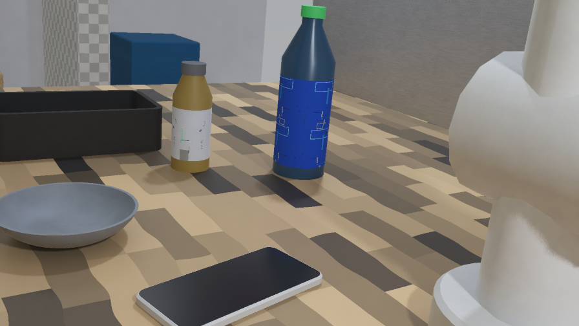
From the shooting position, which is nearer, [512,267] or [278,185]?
[512,267]

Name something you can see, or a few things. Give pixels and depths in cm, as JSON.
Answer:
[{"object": "bowl", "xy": [66, 213], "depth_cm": 57.9}, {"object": "bottle", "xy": [304, 100], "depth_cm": 72.1}, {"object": "phone", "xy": [228, 289], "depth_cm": 46.2}]

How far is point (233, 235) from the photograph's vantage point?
1.889 ft

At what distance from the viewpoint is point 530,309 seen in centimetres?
38.6

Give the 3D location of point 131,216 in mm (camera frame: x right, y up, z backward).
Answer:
(-141, -48, -531)

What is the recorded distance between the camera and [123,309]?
1.435 feet

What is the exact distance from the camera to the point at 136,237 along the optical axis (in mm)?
555

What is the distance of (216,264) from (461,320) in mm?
204

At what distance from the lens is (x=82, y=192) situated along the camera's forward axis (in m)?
0.596

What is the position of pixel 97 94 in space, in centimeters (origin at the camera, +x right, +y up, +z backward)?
(-28.2, 10.0, -87.2)

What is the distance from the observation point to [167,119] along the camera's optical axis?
98.7 cm

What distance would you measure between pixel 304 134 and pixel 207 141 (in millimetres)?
122

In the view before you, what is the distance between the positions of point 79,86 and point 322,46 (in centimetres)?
64.3

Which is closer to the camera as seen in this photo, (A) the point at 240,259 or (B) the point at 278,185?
(A) the point at 240,259

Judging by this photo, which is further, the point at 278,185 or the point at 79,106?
the point at 79,106

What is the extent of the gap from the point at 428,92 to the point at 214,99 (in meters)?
0.414

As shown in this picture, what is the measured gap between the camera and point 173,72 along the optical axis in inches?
78.17

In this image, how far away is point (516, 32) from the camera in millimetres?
960
